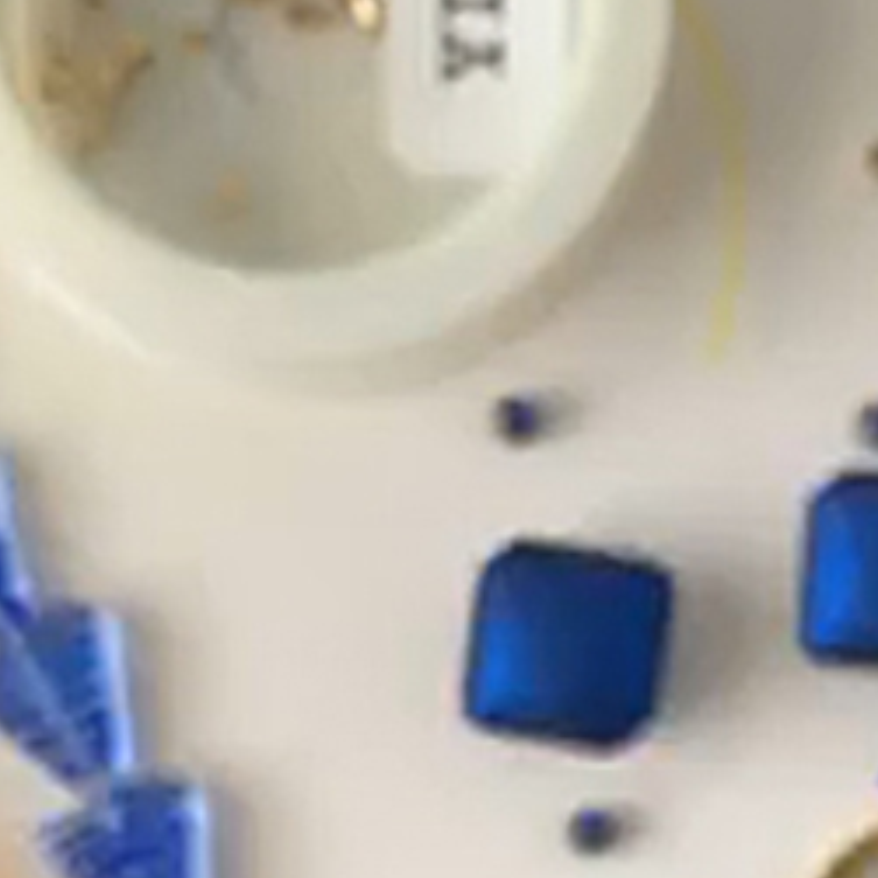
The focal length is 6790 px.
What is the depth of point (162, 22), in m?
0.452
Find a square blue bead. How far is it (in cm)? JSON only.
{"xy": [568, 645], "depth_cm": 44.3}
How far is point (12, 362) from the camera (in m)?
0.450
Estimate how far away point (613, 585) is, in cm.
44.4
